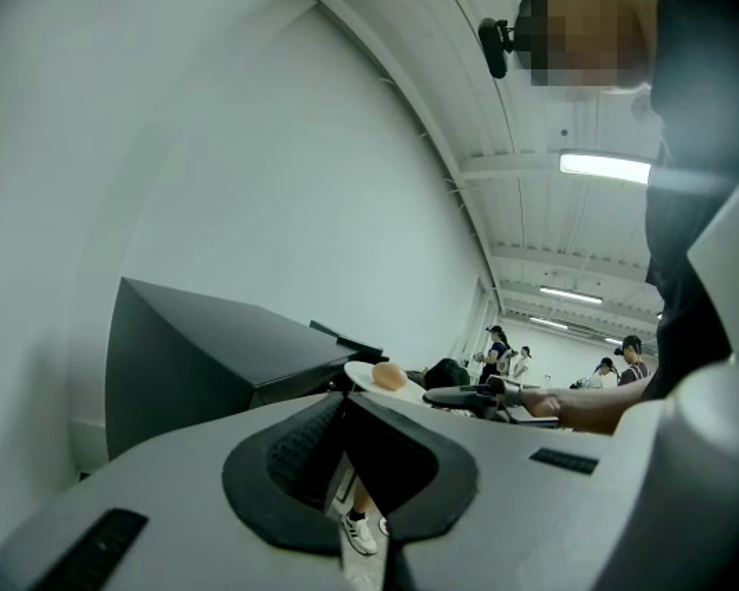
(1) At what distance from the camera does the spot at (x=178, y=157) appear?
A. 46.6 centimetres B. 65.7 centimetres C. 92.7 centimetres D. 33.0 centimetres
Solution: A
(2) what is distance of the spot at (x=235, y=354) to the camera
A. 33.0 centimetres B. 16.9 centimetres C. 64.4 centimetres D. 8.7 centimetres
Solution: B
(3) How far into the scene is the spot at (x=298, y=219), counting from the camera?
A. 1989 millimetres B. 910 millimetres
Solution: B
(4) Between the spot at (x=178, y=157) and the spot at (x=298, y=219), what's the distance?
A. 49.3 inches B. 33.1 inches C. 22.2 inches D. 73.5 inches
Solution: C
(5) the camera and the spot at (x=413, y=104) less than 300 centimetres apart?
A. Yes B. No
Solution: A
